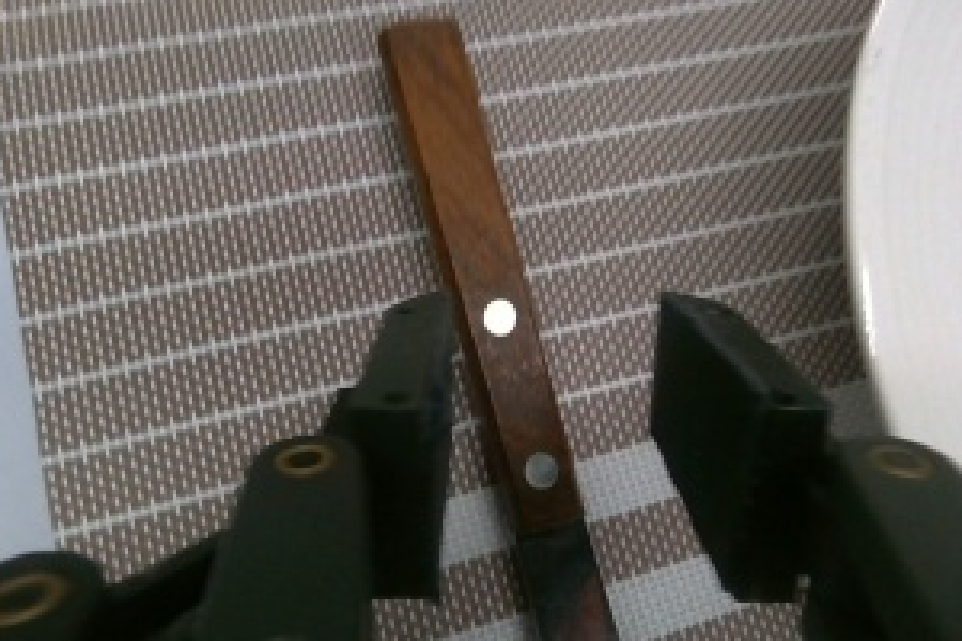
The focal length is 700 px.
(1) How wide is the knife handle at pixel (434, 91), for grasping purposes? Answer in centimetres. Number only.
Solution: 1.4
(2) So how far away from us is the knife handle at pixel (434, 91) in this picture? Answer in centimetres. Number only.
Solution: 13.1
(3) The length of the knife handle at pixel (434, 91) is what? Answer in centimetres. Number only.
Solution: 9.7
